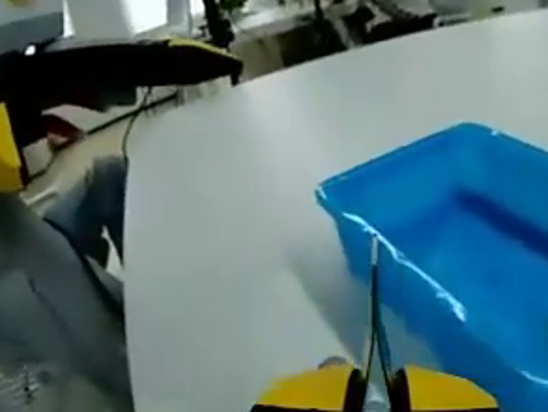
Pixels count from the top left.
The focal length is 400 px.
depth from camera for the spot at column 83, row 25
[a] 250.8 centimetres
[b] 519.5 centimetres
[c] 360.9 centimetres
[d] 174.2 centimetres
[c] 360.9 centimetres
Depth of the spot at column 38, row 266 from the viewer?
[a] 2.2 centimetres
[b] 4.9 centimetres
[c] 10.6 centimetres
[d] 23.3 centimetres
[d] 23.3 centimetres
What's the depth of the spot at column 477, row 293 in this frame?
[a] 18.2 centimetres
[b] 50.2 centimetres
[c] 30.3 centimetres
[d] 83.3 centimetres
[a] 18.2 centimetres
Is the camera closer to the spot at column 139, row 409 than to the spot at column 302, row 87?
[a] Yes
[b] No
[a] Yes
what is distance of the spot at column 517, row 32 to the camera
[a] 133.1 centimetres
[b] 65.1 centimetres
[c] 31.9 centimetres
[b] 65.1 centimetres
